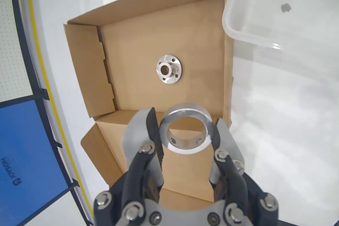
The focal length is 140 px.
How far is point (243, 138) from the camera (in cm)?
28.0
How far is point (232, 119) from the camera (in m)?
0.27
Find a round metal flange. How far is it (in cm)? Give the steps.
Pixel: (168, 69)
Endpoints: (163, 56), (175, 82)
Apparent size = √((175 - 163)² + (82 - 56)²) = 29 px
Physical size ≈ 5.7 cm
Distance from the camera = focal length · physical size / apparent size = 140 · 5.7 / 29 = 27.5 cm
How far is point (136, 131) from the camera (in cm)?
10.6
